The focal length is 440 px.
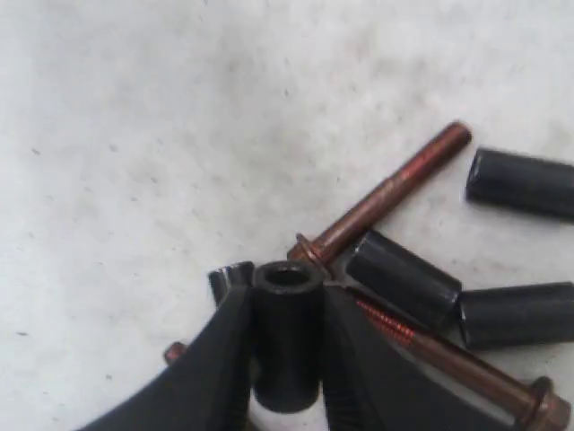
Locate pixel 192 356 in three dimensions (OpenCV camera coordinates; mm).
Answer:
(-17, 30, 81)

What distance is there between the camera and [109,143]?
0.614ft

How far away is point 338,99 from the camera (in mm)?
163

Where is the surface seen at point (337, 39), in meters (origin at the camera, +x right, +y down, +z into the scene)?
(0.019, -0.057, 0.164)

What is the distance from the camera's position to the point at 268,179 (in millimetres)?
169

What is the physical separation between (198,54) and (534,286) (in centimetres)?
14.6

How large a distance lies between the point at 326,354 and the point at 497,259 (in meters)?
0.076

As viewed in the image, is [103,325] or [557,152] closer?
[557,152]

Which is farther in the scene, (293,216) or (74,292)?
(74,292)

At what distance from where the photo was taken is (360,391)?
7.2cm

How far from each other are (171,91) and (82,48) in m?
0.048

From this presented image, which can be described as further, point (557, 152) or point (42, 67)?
point (42, 67)

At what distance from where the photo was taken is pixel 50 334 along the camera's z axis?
190mm

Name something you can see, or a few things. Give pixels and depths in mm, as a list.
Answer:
- black sleeve [287,338]: 103 mm

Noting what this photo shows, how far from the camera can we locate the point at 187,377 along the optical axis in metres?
0.074

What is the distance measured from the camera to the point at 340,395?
0.090 metres

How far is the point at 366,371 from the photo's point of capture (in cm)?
7.7

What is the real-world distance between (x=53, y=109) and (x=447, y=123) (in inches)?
6.45
